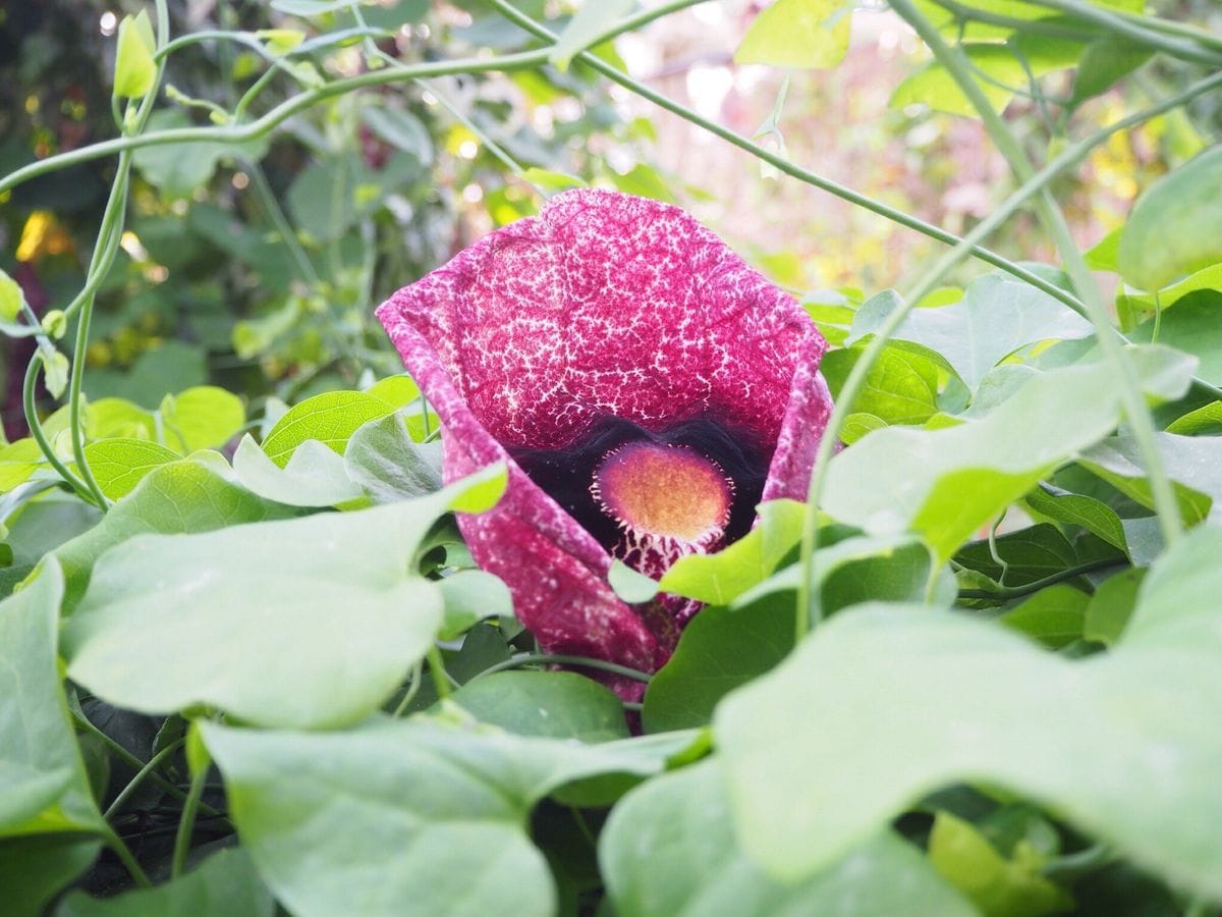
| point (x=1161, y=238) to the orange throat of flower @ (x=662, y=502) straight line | 6 inches |
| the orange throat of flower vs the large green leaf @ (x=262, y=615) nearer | the large green leaf |
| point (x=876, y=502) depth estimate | 14 inches |
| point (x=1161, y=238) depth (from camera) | 14 inches |
